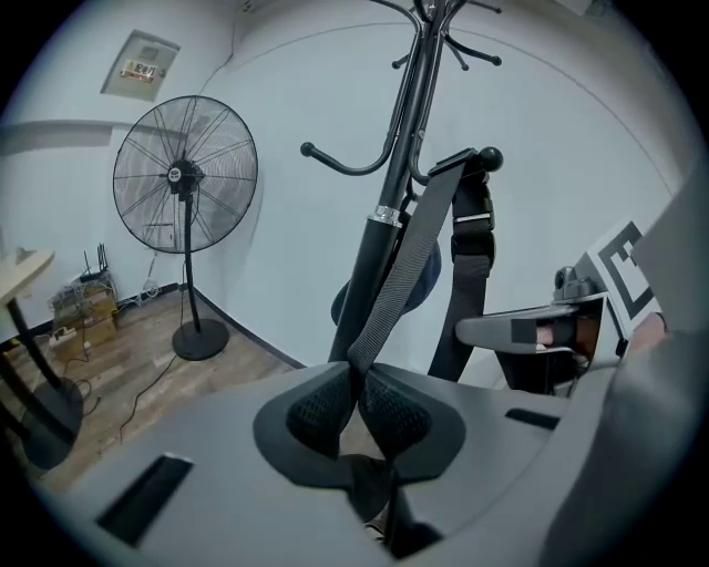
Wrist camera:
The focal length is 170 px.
> Quick one: depth of the spot at pixel (409, 410)?
6.1 centimetres
> Is the spot at pixel (306, 307) nearer the camera than the spot at pixel (248, 363) is?
yes
> How far into the scene is the spot at pixel (391, 204), counting from the camera?
21.3 centimetres
> How far is the spot at pixel (302, 299) from where the picture was taken?
85.3 centimetres
> Which one is farther, camera-wise: the spot at pixel (330, 199) or the spot at pixel (316, 150)?
the spot at pixel (330, 199)
> how far is the spot at pixel (302, 299) from the spot at pixel (391, 204) in real life
74.3 centimetres
> Find the real distance, not the image one, between the spot at pixel (248, 363) and the spot at pixel (330, 199).
119.8 centimetres
> Measure the spot at pixel (409, 410) to the spot at pixel (306, 307), straight line.
84.9 centimetres
